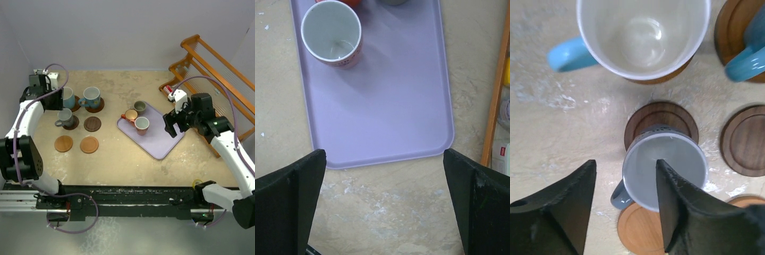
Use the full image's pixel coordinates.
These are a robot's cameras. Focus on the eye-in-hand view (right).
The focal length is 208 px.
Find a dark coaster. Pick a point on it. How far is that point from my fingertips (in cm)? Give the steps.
Where the fingertips would meet: at (626, 164), depth ≈ 14.8 cm
Dark coaster: at (661, 113), depth ≈ 24.4 cm
Forward = object depth - fingertip depth = 24.4 - 14.8 = 9.6 cm
Right of the fingertips ≈ 3.7 cm
Down from the fingertips ≈ -4.4 cm
Total distance = √(forward² + right² + down²) = √(9.6² + 3.7² + (-4.4)²) = 11.2 cm
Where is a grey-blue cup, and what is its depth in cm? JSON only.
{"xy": [645, 167], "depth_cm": 22.3}
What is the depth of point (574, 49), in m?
0.139
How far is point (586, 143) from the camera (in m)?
0.260
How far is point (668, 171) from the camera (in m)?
0.114
